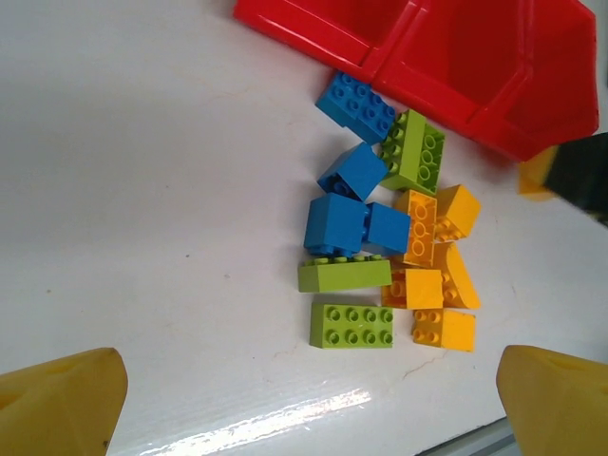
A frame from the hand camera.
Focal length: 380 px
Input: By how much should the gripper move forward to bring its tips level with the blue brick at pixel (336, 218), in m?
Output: approximately 0.176 meters
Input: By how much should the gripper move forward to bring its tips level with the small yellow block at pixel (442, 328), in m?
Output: approximately 0.167 meters
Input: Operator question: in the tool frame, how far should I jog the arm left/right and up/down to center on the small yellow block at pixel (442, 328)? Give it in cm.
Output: right: 10.8 centimeters, down: 13.1 centimeters
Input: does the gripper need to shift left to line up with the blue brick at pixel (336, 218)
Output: no
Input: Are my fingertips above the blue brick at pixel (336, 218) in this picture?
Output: no
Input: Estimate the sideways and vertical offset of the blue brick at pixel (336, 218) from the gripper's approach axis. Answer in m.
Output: right: 0.020 meters, down: 0.038 meters
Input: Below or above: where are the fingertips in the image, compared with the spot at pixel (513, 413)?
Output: above
